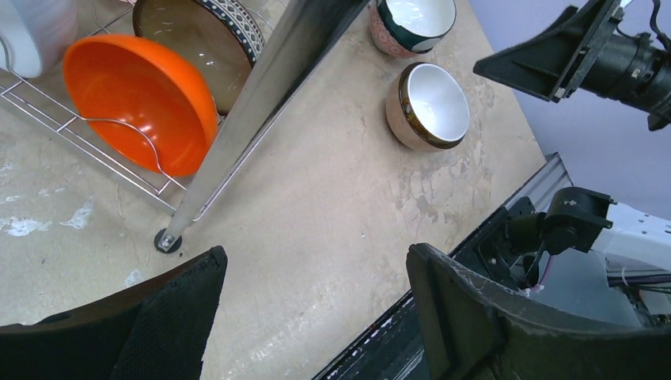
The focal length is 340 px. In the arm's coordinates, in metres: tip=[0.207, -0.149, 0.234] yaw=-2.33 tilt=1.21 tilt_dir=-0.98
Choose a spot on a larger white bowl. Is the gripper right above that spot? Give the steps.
Larger white bowl: at (38, 21)
Going straight down, the gripper lands at: (213, 279)
Error right in the image ~ -0.144 m
Error up in the image ~ 0.140 m
Image right, in the arm's axes = (cos(yaw), sin(yaw)) = (cos(-2.33), sin(-2.33)) = (-0.688, -0.725)
Image up, in the arm's axes = (-sin(yaw), cos(yaw)) = (0.725, -0.688)
Move = error right * image right + error up * image up = -0.144 * (-0.688, -0.725) + 0.140 * (0.725, -0.688) = (0.201, 0.008) m
Target = tip + move = (0.207, -0.149) + (0.201, 0.008) = (0.408, -0.141) m
Distance to move = sqrt(0.201**2 + 0.008**2) = 0.201 m
Lined up (within 0.02 m)? 0.201 >= 0.02, so no
